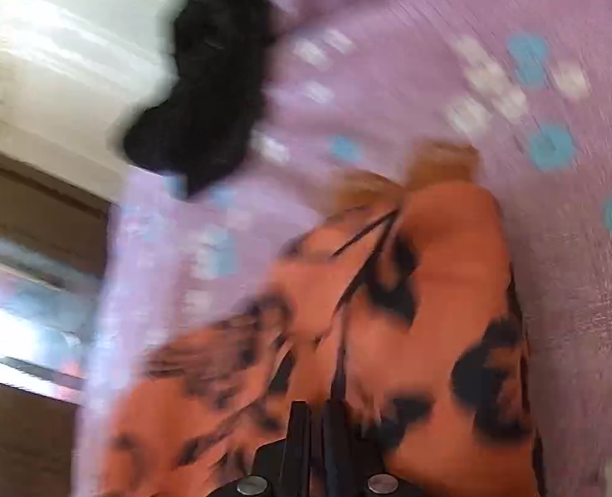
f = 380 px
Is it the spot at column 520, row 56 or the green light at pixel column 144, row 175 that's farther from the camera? No green light in view, so I can't say.
How far back from the lens is the orange garment at pixel column 433, row 320? 9.2 centimetres
Does the spot at column 63, row 115 fall at a range of less than 180 centimetres from the camera? True or false? true
